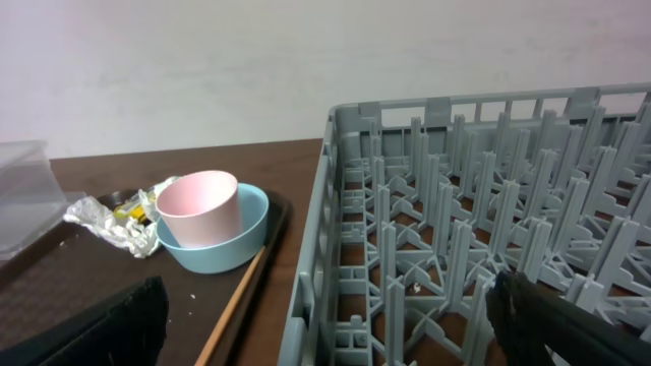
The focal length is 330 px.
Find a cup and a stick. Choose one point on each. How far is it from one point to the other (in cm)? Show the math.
Cup: at (190, 204), depth ≈ 33.6 cm
Stick: at (216, 336), depth ≈ 26.8 cm
Offset across the image ≈ 11.3 cm
Depth offset = 33.6 − 26.8 = 6.8 cm
Total distance = √(offset across the image² + depth offset²) = √(11.3² + 6.8²) = 13.2 cm
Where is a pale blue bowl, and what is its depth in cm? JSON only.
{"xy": [218, 258], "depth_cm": 31.2}
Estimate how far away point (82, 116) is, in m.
0.632
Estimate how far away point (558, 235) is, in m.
0.295
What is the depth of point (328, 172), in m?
0.306
